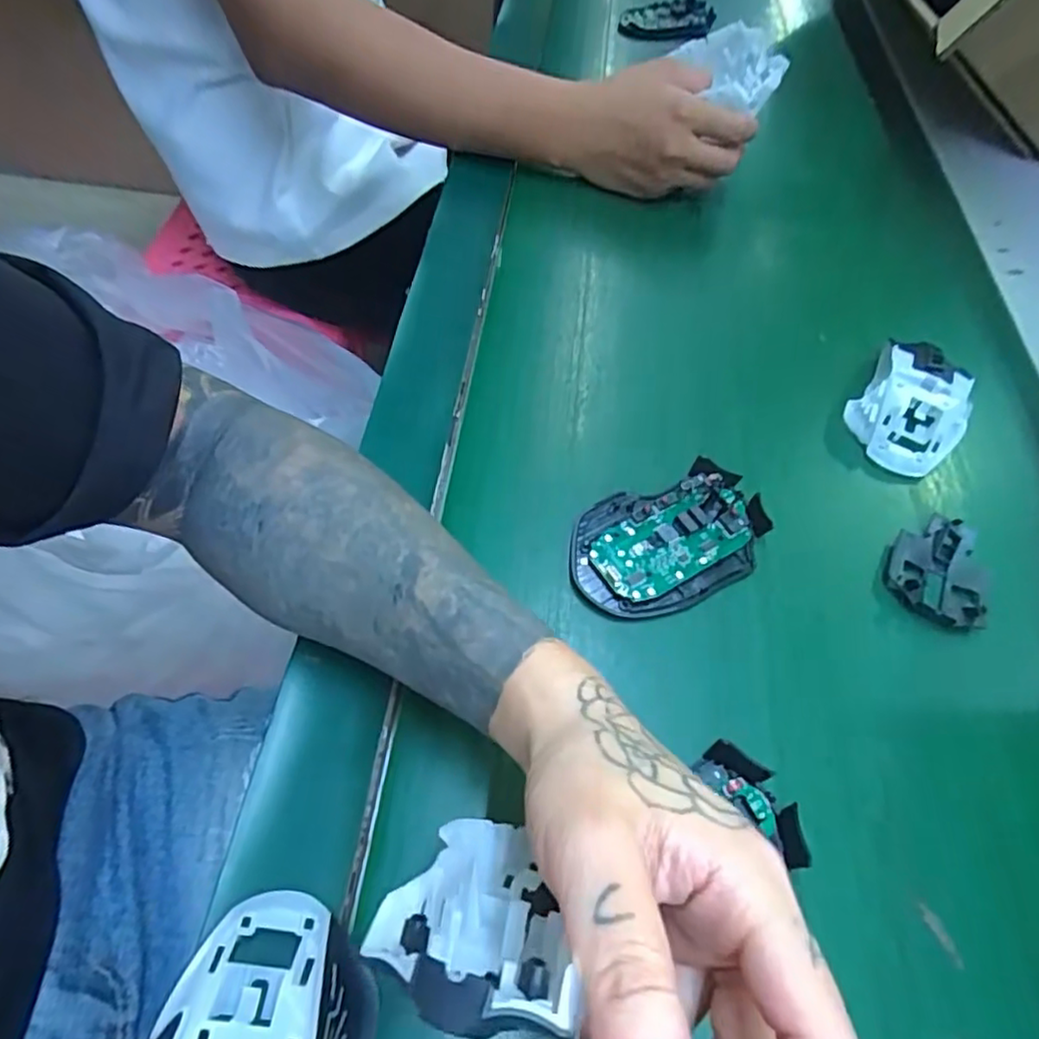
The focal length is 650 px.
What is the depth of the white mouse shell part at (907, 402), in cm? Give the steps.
Endpoints: (944, 355), (873, 462)
True size ≈ 8.3 cm
Apparent size = √((944 − 873)² + (462 − 355)²) = 128 px
Distance = focal length × true size / apparent size = 650 × 8.3 / 128 = 42.1 cm
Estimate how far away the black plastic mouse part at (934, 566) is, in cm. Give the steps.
Endpoints: (939, 516), (940, 627)
True size ≈ 6.2 cm
Apparent size = √((940 − 939)² + (627 − 516)²) = 111 px
Distance = focal length × true size / apparent size = 650 × 6.2 / 111 = 36.3 cm
